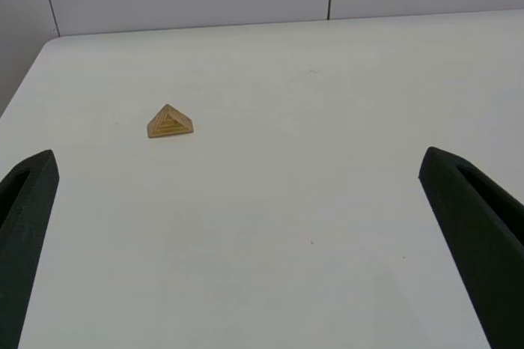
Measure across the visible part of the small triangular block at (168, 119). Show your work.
Actual size ~ 4.0 cm
Opposite edges: (149, 122), (187, 117)
Size in the image = sqrt((187 - 149)**2 + (122 - 117)**2) = 38 px
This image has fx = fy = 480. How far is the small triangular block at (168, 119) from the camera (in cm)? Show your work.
Distance = focal length * actual size / size in the image = 480 * 4.0 / 38 = 50.5 cm
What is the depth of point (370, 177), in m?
0.438
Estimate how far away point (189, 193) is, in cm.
43.6
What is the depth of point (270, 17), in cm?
70.4
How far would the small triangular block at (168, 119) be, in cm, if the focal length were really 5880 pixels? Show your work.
Distance = focal length * actual size / size in the image = 5880 * 4.0 / 38 = 618.9 cm
